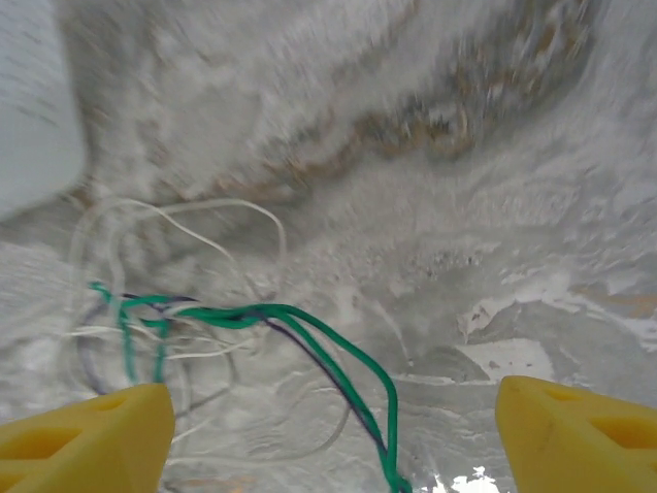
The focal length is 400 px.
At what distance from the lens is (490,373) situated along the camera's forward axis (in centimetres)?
15.9

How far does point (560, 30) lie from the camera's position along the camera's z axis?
160 millimetres

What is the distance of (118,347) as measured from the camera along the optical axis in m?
0.20

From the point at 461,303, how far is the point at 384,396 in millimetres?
51

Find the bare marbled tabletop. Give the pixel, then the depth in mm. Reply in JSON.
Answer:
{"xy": [493, 204], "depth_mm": 162}

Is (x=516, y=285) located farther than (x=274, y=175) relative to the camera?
No

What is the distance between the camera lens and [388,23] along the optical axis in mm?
177

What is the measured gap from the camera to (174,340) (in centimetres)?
19.3

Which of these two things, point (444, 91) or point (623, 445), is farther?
point (444, 91)

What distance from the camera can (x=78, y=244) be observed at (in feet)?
0.69

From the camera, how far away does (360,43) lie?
7.06 inches

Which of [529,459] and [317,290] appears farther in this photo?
[317,290]

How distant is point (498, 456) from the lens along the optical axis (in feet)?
0.52

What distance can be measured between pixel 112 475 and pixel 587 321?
6.29 inches

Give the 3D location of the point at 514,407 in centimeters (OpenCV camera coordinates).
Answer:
(4.0, 3.5, 8.7)

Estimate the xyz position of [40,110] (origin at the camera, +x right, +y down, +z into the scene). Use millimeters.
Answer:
(-125, -59, 173)

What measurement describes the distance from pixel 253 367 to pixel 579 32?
19.5cm

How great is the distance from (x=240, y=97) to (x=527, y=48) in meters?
0.13
